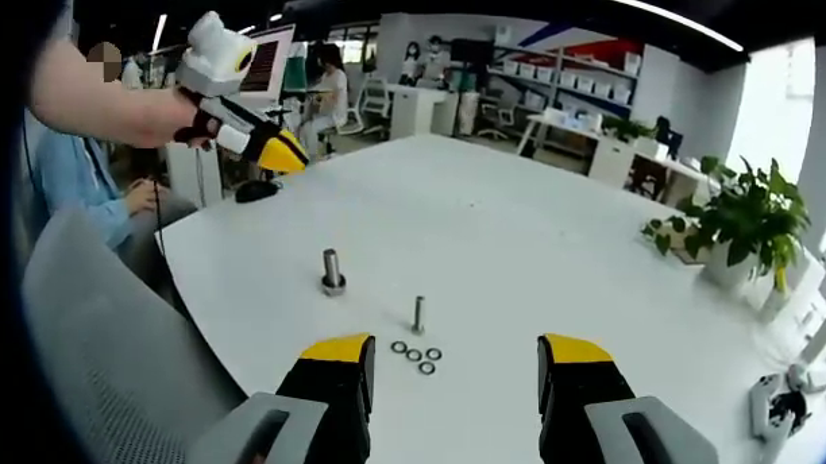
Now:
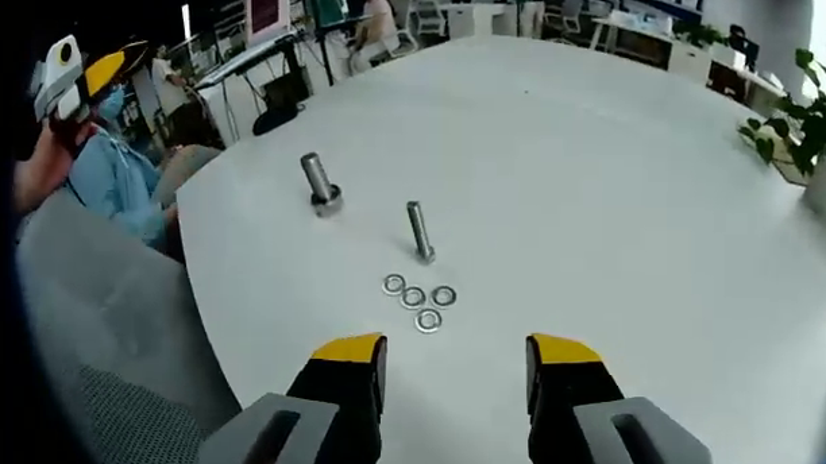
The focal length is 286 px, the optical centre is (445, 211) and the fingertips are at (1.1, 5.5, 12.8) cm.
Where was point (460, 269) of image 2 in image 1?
[448, 337]
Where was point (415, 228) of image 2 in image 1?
[417, 314]
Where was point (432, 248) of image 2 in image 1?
[422, 325]
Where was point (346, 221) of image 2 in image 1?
[350, 301]
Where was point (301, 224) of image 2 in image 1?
[311, 302]
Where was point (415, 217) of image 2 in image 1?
[419, 307]
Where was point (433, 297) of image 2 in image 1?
[429, 356]
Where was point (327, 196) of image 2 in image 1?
[336, 283]
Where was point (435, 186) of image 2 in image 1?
[419, 274]
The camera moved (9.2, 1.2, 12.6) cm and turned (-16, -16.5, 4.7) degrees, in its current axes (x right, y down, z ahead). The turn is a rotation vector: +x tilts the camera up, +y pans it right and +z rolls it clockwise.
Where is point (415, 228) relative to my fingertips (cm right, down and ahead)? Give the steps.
Same point in image 1: (417, 314)
Lens distortion: small
Without the rotation = (417, 314) rotated by (16, 16.5, -4.7) degrees = (505, 229)
Disparity in x = 505 - 415 = 90 px
Pixels from centre = 505 - 445 = 60 px
Depth = (focal length · move right - pixels from centre · move ahead) / disparity = (286 · 9.2 - 60 · 12.6) / 90 = (2631.2 - 756) / 90 = 1875.2 / 90 = 20.8 cm
Right of the camera = (x - centre x) · depth / focal length = (415 - 445) · 20.8 / 286 = -2.2 cm
Down from the camera = (y - centre y) · depth / focal length = (228 - 211) · 20.8 / 286 = 1.2 cm
Offset = (right, down, depth) - fingertips = (-2.2, 1.2, 20.8) - (1.1, 5.5, 12.8) = (-3.3, -4.3, 8.0) cm
If I closed now, would that point be between the fingertips? no
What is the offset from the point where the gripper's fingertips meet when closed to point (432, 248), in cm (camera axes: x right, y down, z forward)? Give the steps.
Same point in image 1: (422, 325)
Lens distortion: small
Without the rotation = (422, 325) rotated by (16, 16.5, -4.7) degrees = (510, 239)
Disparity in x = 510 - 432 = 78 px
Pixels from centre = 510 - 445 = 65 px
Depth = (focal length · move right - pixels from centre · move ahead) / disparity = (286 · 9.2 - 65 · 12.6) / 78 = (2631.2 - 819) / 78 = 1812.2 / 78 = 23.2 cm
Right of the camera = (x - centre x) · depth / focal length = (432 - 445) · 23.2 / 286 = -1.1 cm
Down from the camera = (y - centre y) · depth / focal length = (248 - 211) · 23.2 / 286 = 3.0 cm
Offset = (right, down, depth) - fingertips = (-1.1, 3.0, 23.2) - (1.1, 5.5, 12.8) = (-2.2, -2.5, 10.4) cm
If I closed now, would that point be between the fingertips? no
